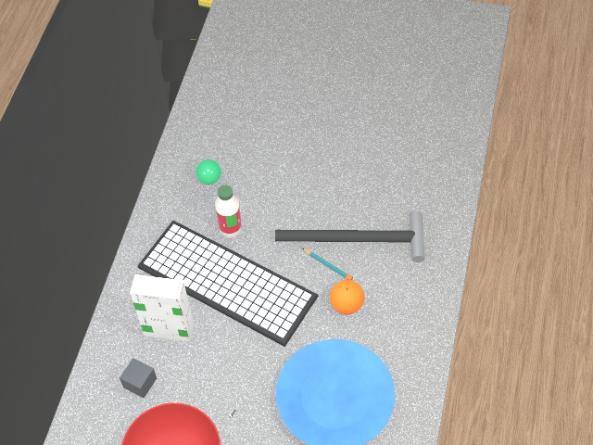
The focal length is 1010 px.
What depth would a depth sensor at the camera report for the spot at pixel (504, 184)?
About 10.6 ft

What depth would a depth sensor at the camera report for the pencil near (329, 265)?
About 6.9 ft

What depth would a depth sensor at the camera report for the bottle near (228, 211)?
About 6.8 ft

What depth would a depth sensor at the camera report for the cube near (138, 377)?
About 6.3 ft

